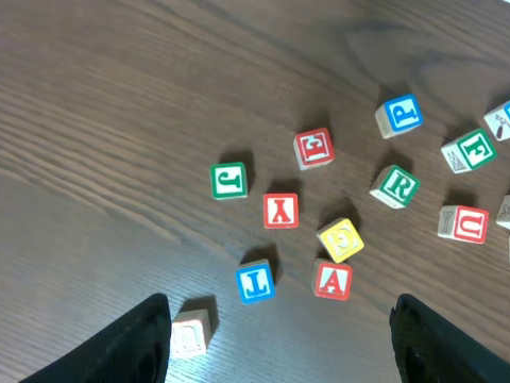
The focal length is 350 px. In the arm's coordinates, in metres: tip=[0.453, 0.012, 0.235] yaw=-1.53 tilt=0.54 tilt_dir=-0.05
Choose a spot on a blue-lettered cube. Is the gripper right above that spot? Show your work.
Blue-lettered cube: pixel (253, 272)
Going straight down, the gripper lands at: (263, 246)
Gap right in the picture ≈ -0.009 m
Gap up in the picture ≈ -0.021 m
Picture right, in the arm's axes = (cos(yaw), sin(yaw)) = (cos(-1.53), sin(-1.53)) = (0.041, -0.999)
Picture up, in the arm's axes = (-sin(yaw), cos(yaw)) = (0.999, 0.041)
Move = gap right · picture right + gap up · picture up = -0.009 · (0.041, -0.999) + (-0.021) · (0.999, 0.041) = (-0.021, 0.008) m
Goal = tip + move = (0.453, 0.012) + (-0.021, 0.008) = (0.432, 0.020) m
Length of the move = √((-0.021)² + 0.008²) = 0.022 m
Lined up (within 0.02 m)? 0.022 ≥ 0.02, so no
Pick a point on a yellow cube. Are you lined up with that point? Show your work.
Yellow cube: pixel (338, 235)
Going straight down, the gripper lands at: (263, 246)
Gap right in the picture ≈ 0.066 m
Gap up in the picture ≈ 0.012 m
Picture right, in the arm's axes = (cos(yaw), sin(yaw)) = (cos(-1.53), sin(-1.53)) = (0.041, -0.999)
Picture up, in the arm's axes = (-sin(yaw), cos(yaw)) = (0.999, 0.041)
Move = gap right · picture right + gap up · picture up = 0.066 · (0.041, -0.999) + 0.012 · (0.999, 0.041) = (0.015, -0.065) m
Goal = tip + move = (0.453, 0.012) + (0.015, -0.065) = (0.468, -0.053) m
Length of the move = √(0.015² + (-0.065)²) = 0.067 m
Lined up (within 0.02 m)? 0.067 ≥ 0.02, so no
